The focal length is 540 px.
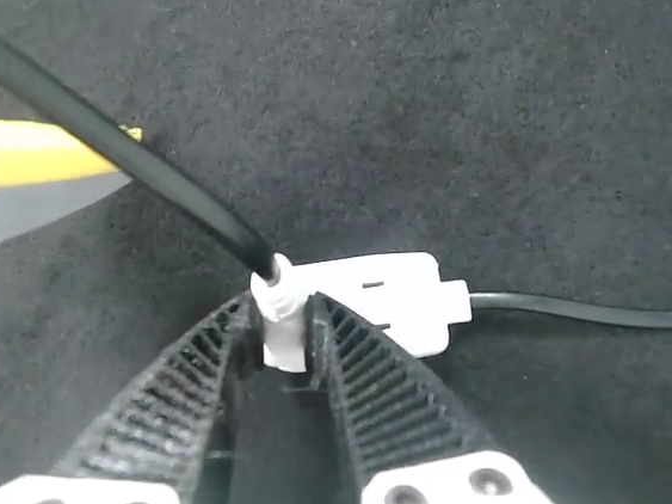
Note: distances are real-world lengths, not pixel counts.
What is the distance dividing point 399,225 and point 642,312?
0.236ft

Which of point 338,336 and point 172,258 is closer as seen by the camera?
point 338,336

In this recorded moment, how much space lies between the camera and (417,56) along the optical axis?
185 millimetres

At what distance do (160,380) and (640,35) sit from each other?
0.174m

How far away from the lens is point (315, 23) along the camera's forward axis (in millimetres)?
197

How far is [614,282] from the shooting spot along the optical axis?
0.157m

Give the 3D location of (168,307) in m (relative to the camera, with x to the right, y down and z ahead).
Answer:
(-0.056, 0.019, 0.180)

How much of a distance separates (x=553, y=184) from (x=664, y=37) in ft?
0.195

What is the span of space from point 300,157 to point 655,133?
11.0cm

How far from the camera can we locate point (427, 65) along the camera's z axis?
7.24 inches

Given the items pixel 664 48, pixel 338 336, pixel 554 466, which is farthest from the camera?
pixel 664 48

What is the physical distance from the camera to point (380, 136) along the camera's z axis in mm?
181

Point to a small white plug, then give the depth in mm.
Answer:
(284, 325), 131 mm

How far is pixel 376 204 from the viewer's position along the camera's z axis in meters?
0.176

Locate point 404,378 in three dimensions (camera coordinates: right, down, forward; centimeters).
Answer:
(1.3, 2.4, 10.3)

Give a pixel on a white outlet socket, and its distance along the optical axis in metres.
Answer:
(401, 300), 0.147 metres

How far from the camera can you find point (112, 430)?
3.44 inches

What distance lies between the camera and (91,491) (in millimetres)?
74
